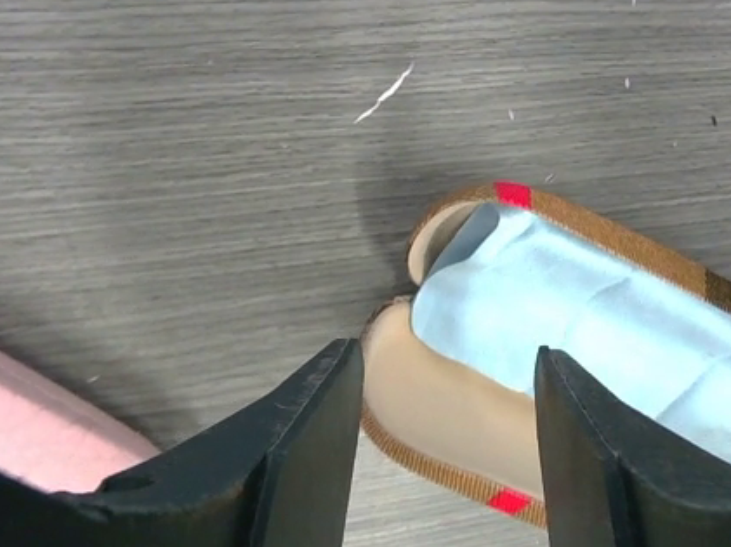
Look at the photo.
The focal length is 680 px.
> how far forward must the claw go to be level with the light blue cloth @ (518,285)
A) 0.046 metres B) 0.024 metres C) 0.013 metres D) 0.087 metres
A
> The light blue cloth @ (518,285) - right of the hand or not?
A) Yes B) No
A
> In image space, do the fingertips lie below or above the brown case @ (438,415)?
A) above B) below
A
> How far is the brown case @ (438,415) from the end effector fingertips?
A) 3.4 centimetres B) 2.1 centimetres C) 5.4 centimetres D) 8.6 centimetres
C
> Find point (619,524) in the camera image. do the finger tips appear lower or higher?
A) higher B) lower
A
